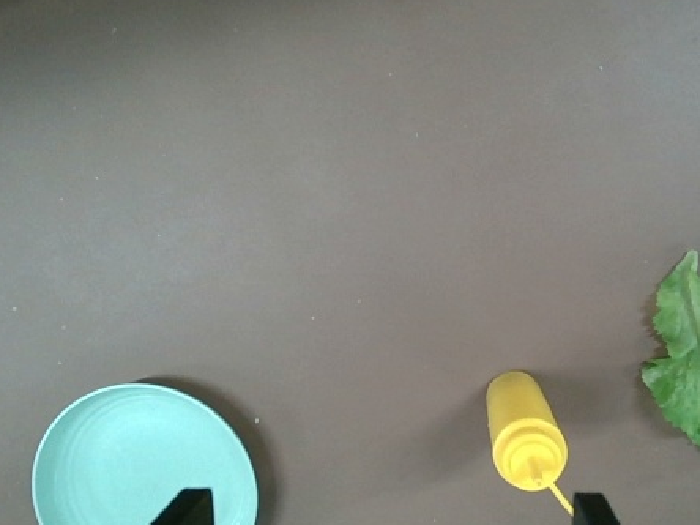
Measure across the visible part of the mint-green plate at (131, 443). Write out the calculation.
Real size ≈ 19.4 cm
Opposite edges: (33, 464), (255, 494)
Size in the image = √((255 - 33)² + (494 - 464)²) = 224 px
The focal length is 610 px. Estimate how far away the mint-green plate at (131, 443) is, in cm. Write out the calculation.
Distance from the camera = focal length · real size / size in the image = 610 · 19.4 / 224 = 52.8 cm
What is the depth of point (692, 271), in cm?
50.4
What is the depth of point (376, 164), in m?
0.509
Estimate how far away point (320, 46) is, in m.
0.500
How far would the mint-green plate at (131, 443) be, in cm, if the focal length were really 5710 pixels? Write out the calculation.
Distance from the camera = focal length · real size / size in the image = 5710 · 19.4 / 224 = 494.5 cm
